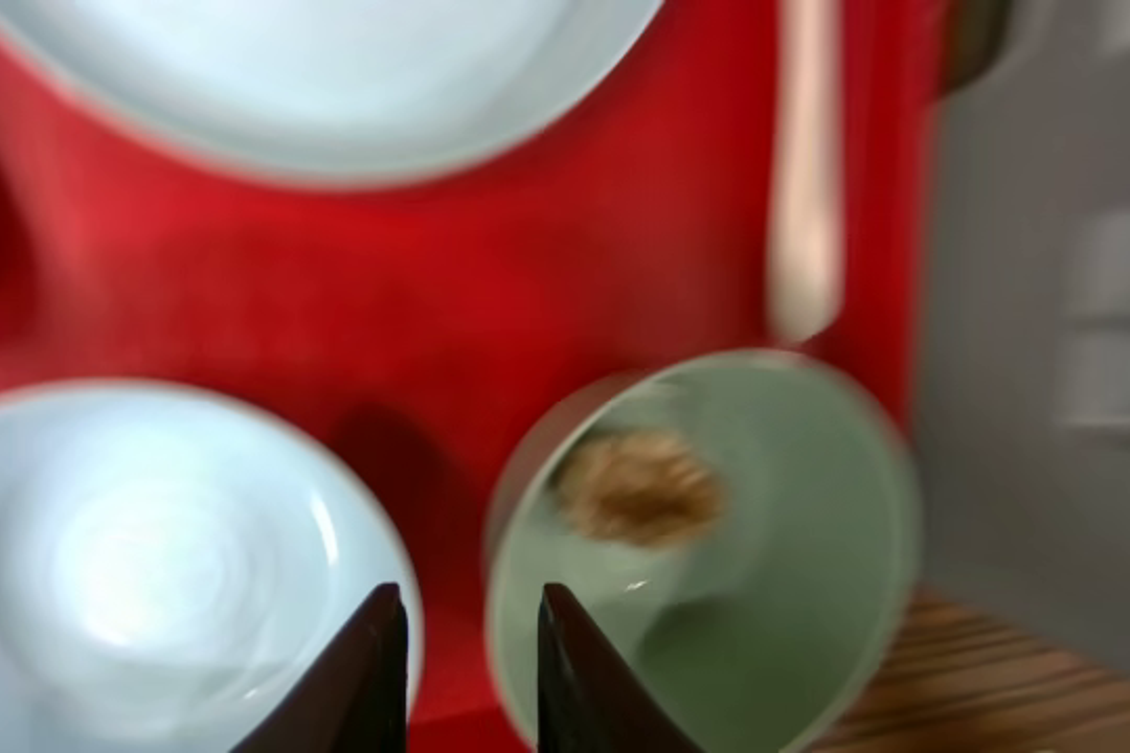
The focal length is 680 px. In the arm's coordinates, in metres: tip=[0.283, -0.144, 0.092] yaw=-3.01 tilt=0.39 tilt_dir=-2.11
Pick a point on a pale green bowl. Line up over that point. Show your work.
Pale green bowl: at (750, 618)
Going straight down, the gripper lands at: (387, 448)
Offset right in the image ~ 0.114 m
Offset up in the image ~ -0.059 m
Image right, in the arm's axes = (cos(yaw), sin(yaw)) = (cos(-3.01), sin(-3.01)) = (-0.991, -0.131)
Image up, in the arm's axes = (-sin(yaw), cos(yaw)) = (0.131, -0.991)
Move = offset right * image right + offset up * image up = 0.114 * (-0.991, -0.131) + (-0.059) * (0.131, -0.991) = (-0.121, 0.044) m
Target = tip + move = (0.283, -0.144) + (-0.121, 0.044) = (0.162, -0.100) m
Length of the move = sqrt((-0.121)**2 + 0.044**2) = 0.129 m
Already lined up (within 0.02 m)? 0.129 >= 0.02, so no
